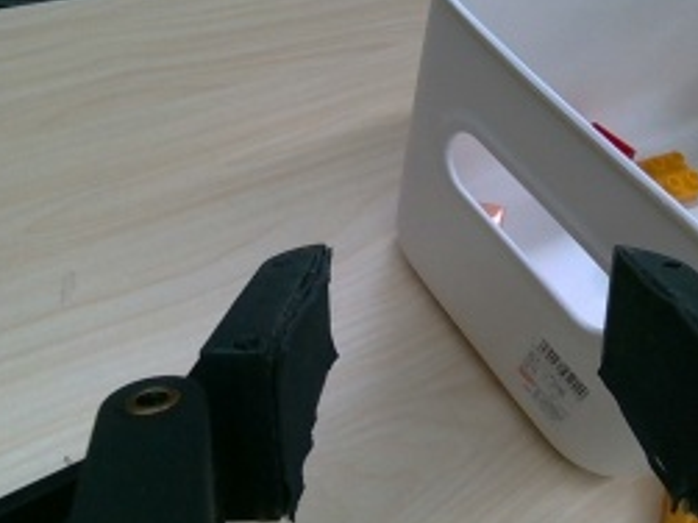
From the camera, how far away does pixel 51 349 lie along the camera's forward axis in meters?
0.268

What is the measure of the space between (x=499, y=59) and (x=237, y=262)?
6.68 inches

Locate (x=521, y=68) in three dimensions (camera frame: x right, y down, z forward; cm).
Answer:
(4.8, -5.4, 16.4)

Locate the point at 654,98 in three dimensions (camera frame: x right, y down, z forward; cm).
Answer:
(19.6, -10.5, 36.7)

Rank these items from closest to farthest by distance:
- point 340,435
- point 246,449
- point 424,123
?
1. point 246,449
2. point 424,123
3. point 340,435

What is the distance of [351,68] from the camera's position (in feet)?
1.283

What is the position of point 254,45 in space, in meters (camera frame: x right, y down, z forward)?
(-0.059, -0.138, 0.395)

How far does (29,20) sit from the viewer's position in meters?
0.391

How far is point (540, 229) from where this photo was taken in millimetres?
318

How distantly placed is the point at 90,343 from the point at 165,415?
0.221 m

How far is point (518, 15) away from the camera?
25.2cm

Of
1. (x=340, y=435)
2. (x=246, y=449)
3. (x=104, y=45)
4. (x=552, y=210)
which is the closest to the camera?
(x=246, y=449)

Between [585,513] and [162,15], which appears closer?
[585,513]

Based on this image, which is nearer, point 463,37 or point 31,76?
point 463,37

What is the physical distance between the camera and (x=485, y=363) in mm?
274

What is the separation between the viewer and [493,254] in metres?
0.217

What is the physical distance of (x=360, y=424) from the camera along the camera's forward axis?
25.5cm

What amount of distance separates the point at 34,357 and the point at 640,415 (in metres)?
0.250

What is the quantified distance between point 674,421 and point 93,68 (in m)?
0.376

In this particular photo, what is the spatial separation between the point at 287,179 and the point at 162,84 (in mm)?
102

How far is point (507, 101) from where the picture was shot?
0.575 ft

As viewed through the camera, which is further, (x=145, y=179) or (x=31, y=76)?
(x=31, y=76)

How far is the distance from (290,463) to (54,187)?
0.927ft
